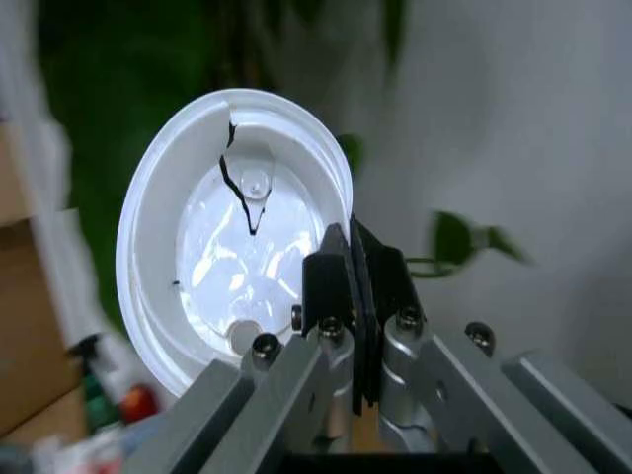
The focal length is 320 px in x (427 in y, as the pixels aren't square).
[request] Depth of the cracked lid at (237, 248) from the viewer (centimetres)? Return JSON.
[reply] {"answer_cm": 16.3}
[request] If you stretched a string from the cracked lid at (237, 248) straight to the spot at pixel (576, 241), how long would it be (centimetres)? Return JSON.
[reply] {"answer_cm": 64.8}
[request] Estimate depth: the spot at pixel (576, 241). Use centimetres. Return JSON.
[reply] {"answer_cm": 56.2}
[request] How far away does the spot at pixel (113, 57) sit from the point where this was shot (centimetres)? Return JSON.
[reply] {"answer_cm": 28.5}
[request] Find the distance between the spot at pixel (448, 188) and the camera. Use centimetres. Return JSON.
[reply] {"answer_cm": 68.8}
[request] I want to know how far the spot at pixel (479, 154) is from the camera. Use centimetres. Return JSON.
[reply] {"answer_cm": 63.2}
